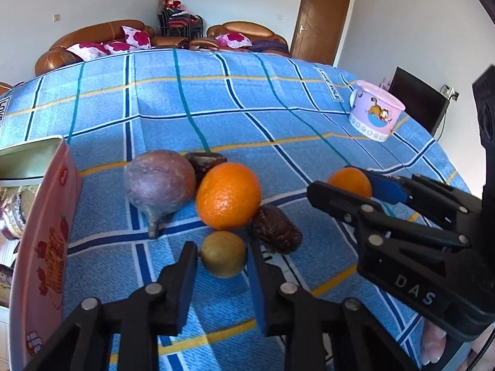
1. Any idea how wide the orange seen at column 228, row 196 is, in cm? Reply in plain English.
The span of the orange seen at column 228, row 196 from edge to edge is 3.9 centimeters.
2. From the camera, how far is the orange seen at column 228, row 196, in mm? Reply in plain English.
Looking through the camera, the orange seen at column 228, row 196 is about 128 millimeters away.
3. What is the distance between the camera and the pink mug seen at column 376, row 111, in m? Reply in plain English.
In this image, the depth of the pink mug seen at column 376, row 111 is roughly 0.266 meters.
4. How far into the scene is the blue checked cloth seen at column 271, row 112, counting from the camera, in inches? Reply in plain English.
In this image, the depth of the blue checked cloth seen at column 271, row 112 is roughly 11.2 inches.
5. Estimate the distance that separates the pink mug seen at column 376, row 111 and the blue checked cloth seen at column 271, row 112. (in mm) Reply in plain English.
The distance separating the pink mug seen at column 376, row 111 and the blue checked cloth seen at column 271, row 112 is roughly 187 millimeters.
